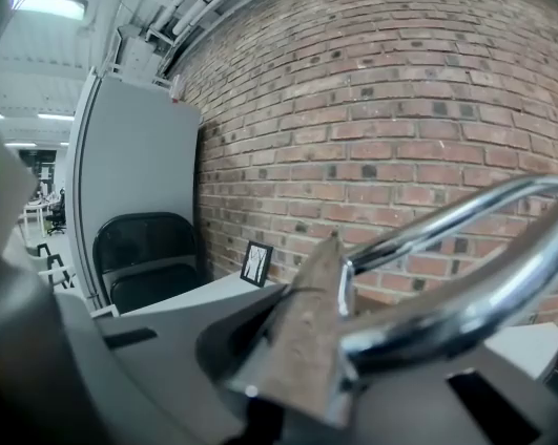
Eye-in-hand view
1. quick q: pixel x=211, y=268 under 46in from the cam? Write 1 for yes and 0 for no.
1
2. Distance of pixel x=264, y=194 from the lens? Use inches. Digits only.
22.0
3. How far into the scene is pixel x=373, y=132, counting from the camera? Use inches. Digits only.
13.0
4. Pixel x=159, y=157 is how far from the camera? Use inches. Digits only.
21.9
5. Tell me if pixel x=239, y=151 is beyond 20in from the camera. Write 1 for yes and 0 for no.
1
